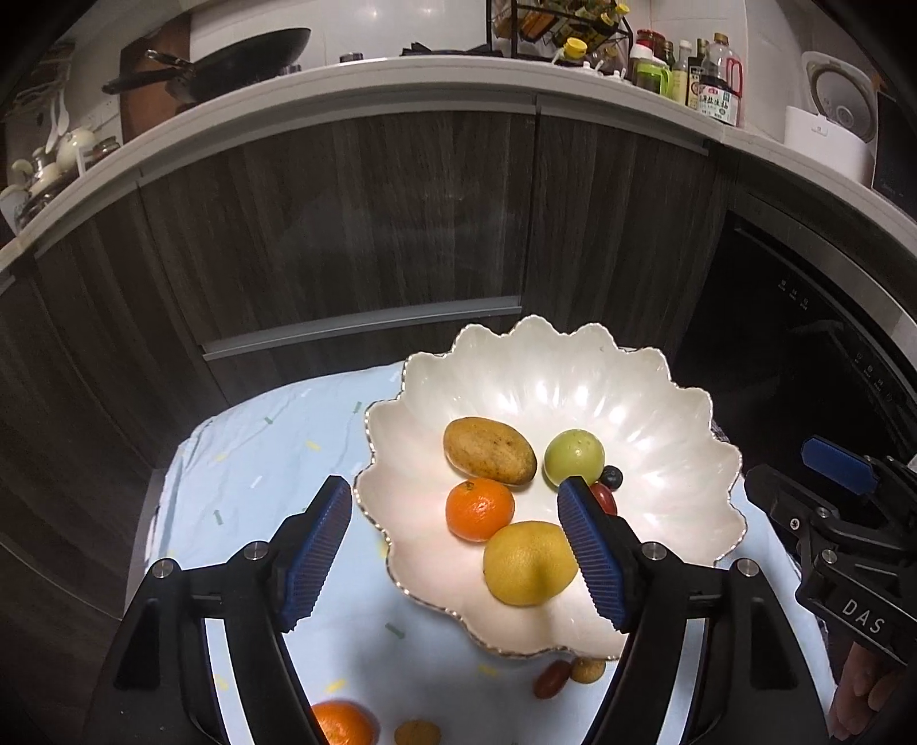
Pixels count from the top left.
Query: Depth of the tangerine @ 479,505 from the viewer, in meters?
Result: 0.216 m
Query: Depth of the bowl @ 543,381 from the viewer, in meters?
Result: 0.323 m
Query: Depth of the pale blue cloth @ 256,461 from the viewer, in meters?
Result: 0.284 m
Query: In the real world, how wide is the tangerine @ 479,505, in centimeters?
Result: 4.5 cm
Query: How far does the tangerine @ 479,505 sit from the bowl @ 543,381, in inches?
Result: 5.9 in
